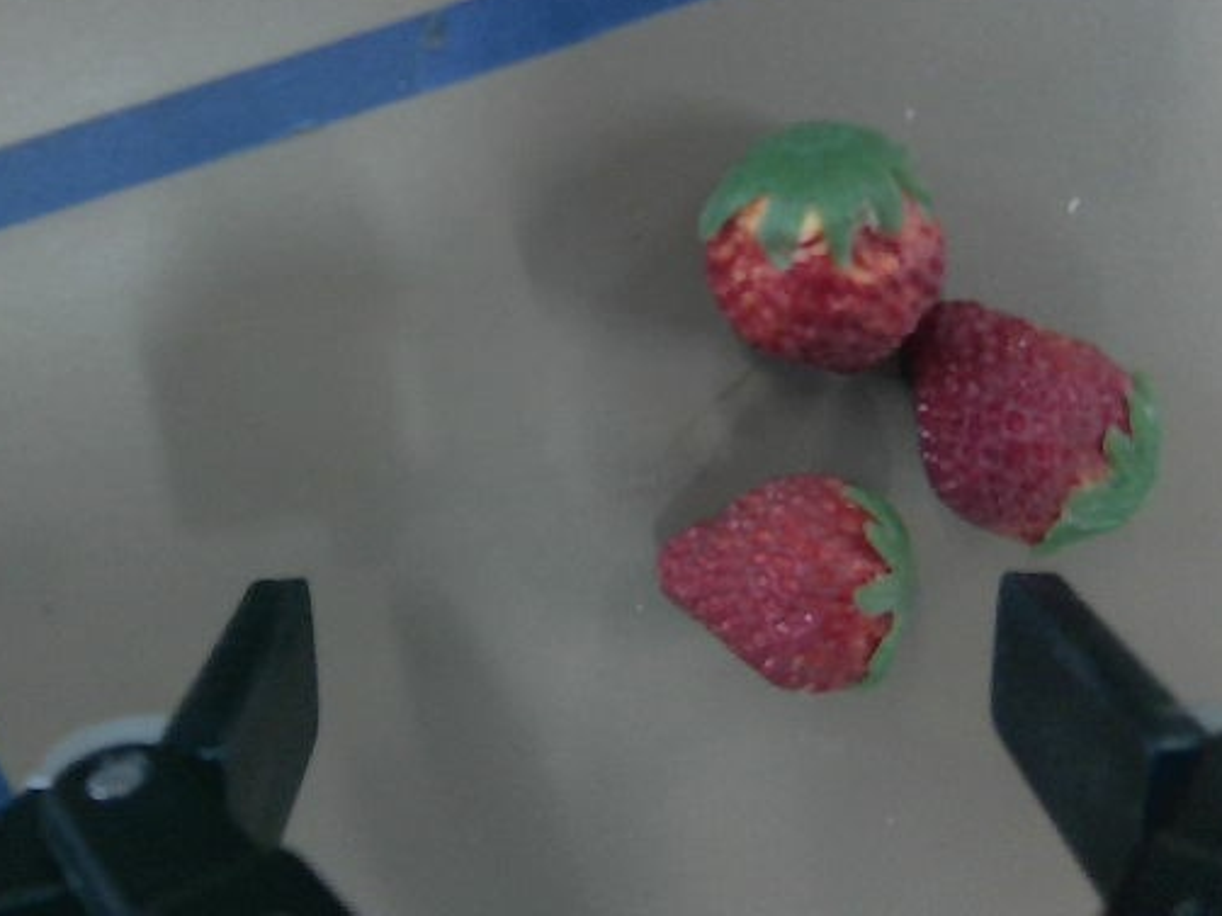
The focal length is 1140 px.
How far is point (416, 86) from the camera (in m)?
0.153
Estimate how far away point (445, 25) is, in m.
0.151
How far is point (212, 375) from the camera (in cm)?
16.0
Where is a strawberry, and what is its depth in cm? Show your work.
Location: (798, 577)
Opposite edges: (726, 508), (892, 646)
Span in the image = sqrt((892 - 726)^2 + (646 - 508)^2) = 216 px
True span: about 3.0 cm
Distance = focal length * true span / span in the image = 1140 * 3.0 / 216 = 15.8 cm
